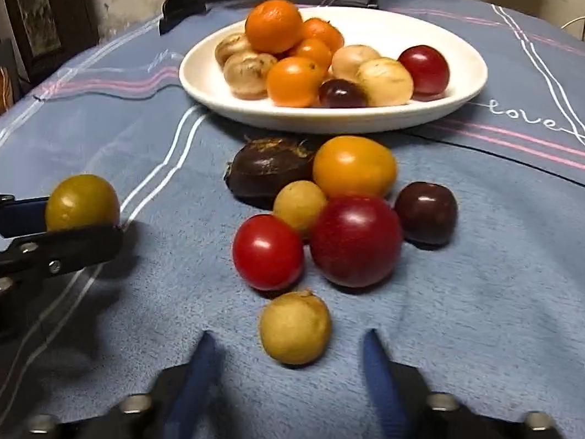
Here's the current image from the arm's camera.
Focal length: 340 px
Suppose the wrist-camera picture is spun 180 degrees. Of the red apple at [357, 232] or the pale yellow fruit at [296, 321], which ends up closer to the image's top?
the pale yellow fruit
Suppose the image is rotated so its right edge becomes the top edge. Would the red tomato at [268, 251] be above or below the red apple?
below
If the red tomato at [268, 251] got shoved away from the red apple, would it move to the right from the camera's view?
no
